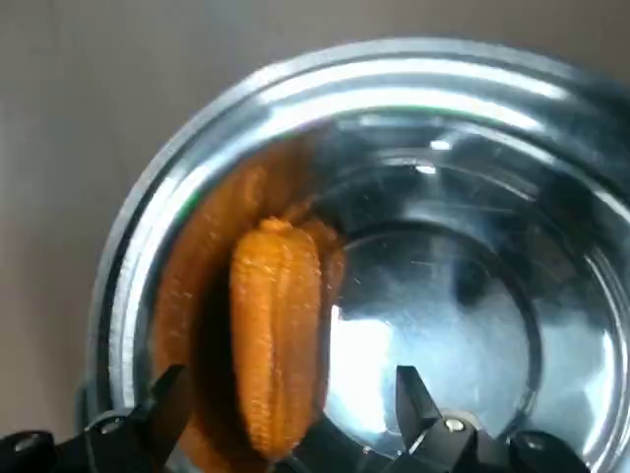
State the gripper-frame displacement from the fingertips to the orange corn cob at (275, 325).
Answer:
Left: 1.2cm, then up: 0.7cm, then forward: 3.6cm
